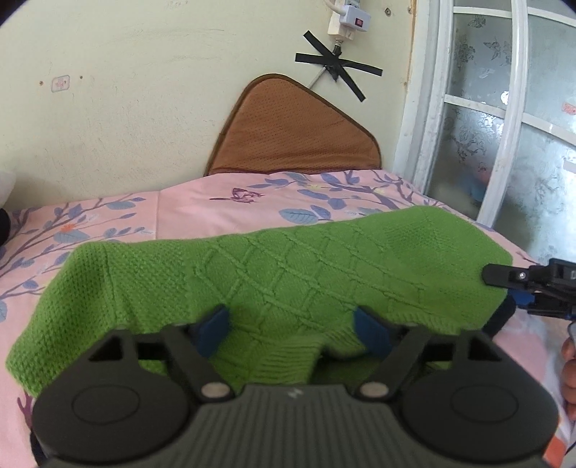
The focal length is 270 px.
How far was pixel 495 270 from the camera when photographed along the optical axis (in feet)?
0.604

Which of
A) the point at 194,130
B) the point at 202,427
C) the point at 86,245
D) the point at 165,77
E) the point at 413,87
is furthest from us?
the point at 413,87

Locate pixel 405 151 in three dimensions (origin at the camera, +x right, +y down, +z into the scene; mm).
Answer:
(284, -249, 620)

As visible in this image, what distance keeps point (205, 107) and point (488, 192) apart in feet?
1.879

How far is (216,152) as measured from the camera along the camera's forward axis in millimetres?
429

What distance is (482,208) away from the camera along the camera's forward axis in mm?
476

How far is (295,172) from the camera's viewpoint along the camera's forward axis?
0.503 meters

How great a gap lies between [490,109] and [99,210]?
78.3cm

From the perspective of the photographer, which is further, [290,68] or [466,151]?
[466,151]

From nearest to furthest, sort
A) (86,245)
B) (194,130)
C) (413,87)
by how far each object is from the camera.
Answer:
(86,245) → (194,130) → (413,87)

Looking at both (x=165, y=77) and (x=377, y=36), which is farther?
(x=377, y=36)

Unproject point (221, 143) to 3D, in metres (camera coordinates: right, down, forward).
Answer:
(-0.124, -0.178, 0.424)

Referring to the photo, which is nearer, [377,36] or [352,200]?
[352,200]

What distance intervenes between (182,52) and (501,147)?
0.616 metres

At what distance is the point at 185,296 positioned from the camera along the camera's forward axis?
0.150 meters

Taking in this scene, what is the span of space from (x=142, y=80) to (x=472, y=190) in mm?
704

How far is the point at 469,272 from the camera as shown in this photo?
7.84 inches

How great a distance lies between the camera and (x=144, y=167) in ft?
1.245

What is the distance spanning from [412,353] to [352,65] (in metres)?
0.573

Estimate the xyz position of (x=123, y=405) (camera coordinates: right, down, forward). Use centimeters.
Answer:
(-4.2, 3.9, 4.8)

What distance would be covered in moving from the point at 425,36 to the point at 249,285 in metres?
0.717

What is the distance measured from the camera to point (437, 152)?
0.589m

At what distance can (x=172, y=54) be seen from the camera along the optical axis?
12.09 inches
